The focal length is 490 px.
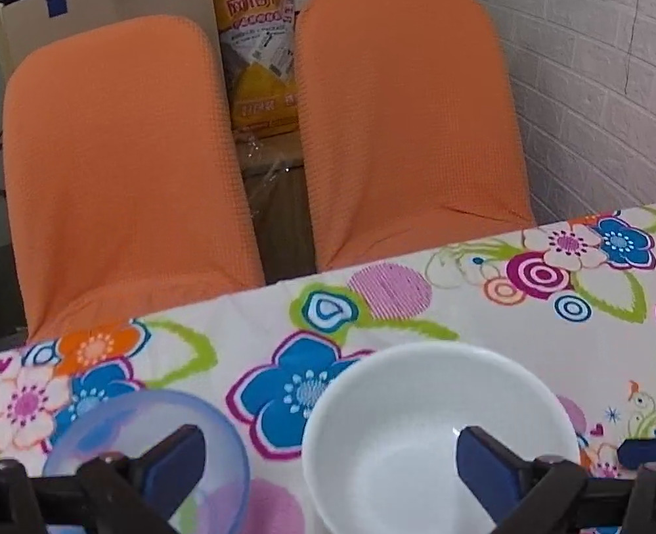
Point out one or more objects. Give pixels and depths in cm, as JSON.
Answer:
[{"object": "flower-patterned tablecloth", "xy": [618, 325], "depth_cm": 29.1}, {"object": "shallow translucent blue plastic bowl", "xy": [142, 421], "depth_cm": 21.6}, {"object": "round white ceramic bowl", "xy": [438, 449], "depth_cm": 23.3}]

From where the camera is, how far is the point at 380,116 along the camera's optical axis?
0.725 meters

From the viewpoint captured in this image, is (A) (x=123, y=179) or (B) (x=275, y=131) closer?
(A) (x=123, y=179)

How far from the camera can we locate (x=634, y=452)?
0.634 feet

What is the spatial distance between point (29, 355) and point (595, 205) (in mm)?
877

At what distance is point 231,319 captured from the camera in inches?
12.43

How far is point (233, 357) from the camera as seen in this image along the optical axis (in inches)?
11.44

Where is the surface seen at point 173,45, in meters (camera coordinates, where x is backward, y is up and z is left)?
(-0.602, 0.308, 0.212)

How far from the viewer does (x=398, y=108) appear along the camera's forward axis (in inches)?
28.65

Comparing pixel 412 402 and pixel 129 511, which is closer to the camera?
pixel 129 511

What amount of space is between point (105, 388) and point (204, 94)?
469 mm

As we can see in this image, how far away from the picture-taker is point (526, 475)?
97 millimetres

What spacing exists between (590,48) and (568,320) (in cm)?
64.8

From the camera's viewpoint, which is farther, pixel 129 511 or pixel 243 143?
pixel 243 143

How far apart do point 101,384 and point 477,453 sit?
0.791 ft

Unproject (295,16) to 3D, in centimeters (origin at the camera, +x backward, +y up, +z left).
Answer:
(-100.0, 56.5, 7.6)

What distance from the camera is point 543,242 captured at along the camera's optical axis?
0.367 meters

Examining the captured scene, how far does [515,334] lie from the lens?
0.959ft
